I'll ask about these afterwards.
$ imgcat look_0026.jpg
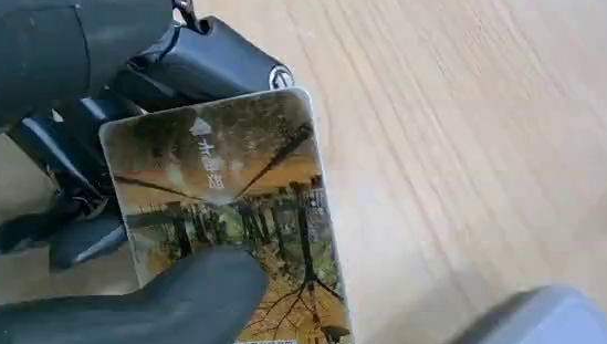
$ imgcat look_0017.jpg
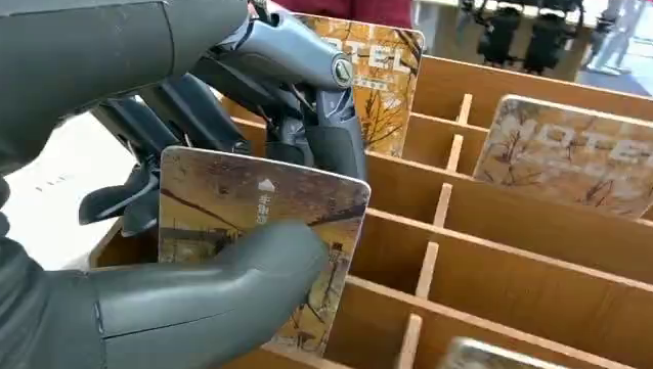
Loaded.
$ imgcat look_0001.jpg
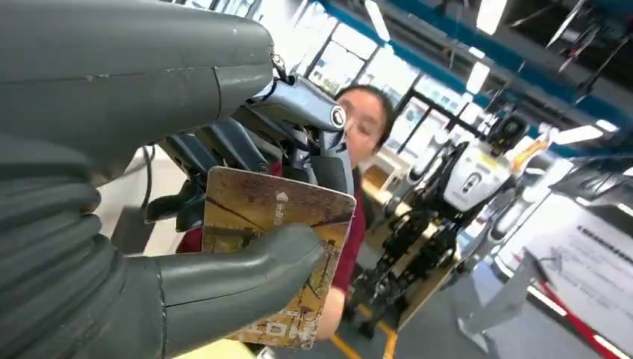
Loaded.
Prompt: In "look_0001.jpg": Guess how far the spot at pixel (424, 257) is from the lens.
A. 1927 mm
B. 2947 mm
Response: A.

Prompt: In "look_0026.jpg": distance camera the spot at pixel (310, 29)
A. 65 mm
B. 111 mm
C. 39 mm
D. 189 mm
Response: D.

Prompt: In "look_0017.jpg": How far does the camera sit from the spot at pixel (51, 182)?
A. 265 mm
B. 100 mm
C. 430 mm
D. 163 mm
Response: A.

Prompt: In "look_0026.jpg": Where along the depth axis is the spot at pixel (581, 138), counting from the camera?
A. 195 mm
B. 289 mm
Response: A.

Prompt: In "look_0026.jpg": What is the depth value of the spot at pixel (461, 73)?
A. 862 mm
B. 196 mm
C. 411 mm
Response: B.

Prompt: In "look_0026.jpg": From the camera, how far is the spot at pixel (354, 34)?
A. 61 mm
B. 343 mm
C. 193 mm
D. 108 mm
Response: C.

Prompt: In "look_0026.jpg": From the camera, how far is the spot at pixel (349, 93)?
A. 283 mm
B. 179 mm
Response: B.

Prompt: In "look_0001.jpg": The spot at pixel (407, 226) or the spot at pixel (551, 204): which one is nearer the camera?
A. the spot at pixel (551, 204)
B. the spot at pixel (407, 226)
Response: B.

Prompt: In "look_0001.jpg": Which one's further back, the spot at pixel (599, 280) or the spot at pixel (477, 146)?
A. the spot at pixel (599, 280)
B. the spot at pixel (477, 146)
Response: A.

